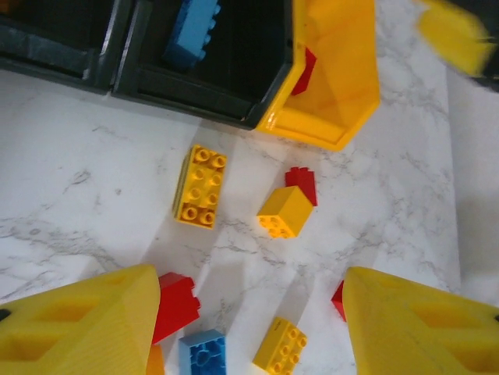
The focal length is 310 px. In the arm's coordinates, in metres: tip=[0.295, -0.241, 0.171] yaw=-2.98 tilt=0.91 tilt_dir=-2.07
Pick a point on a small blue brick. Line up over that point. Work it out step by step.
Small blue brick: at (201, 351)
Spot straight below the gripper: (115, 252)
Error right in the image: about 0.066 m
Error up in the image: about -0.077 m
Image right, in the arm's axes = (cos(yaw), sin(yaw)) = (cos(-2.98), sin(-2.98)) = (-0.987, -0.161)
Image up, in the arm's axes = (-sin(yaw), cos(yaw)) = (0.161, -0.987)
Move = error right * image right + error up * image up = 0.066 * (-0.987, -0.161) + (-0.077) * (0.161, -0.987) = (-0.078, 0.065) m
Goal = tip + move = (0.295, -0.241) + (-0.078, 0.065) = (0.217, -0.176) m
Length of the move = sqrt((-0.078)^2 + 0.065^2) = 0.102 m
Lined up to begin with (within 0.02 m)? 0.102 >= 0.02, so no
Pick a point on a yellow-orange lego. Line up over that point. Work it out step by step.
Yellow-orange lego: at (203, 168)
Spot straight below the gripper: (115, 252)
Error right in the image: about 0.058 m
Error up in the image: about 0.066 m
Image right, in the arm's axes = (cos(yaw), sin(yaw)) = (cos(-2.98), sin(-2.98)) = (-0.987, -0.161)
Image up, in the arm's axes = (-sin(yaw), cos(yaw)) = (0.161, -0.987)
Move = error right * image right + error up * image up = 0.058 * (-0.987, -0.161) + 0.066 * (0.161, -0.987) = (-0.047, -0.074) m
Goal = tip + move = (0.295, -0.241) + (-0.047, -0.074) = (0.248, -0.315) m
Length of the move = sqrt((-0.047)^2 + (-0.074)^2) = 0.088 m
Lined up to begin with (within 0.02 m)? 0.088 >= 0.02, so no
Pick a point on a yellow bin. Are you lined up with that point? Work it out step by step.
Yellow bin: at (345, 34)
Spot straight below the gripper: (115, 252)
Error right in the image: about 0.211 m
Error up in the image: about 0.234 m
Image right, in the arm's axes = (cos(yaw), sin(yaw)) = (cos(-2.98), sin(-2.98)) = (-0.987, -0.161)
Image up, in the arm's axes = (-sin(yaw), cos(yaw)) = (0.161, -0.987)
Move = error right * image right + error up * image up = 0.211 * (-0.987, -0.161) + 0.234 * (0.161, -0.987) = (-0.171, -0.265) m
Goal = tip + move = (0.295, -0.241) + (-0.171, -0.265) = (0.124, -0.506) m
Length of the move = sqrt((-0.171)^2 + (-0.265)^2) = 0.315 m
Lined up (within 0.02 m)? 0.315 >= 0.02, so no
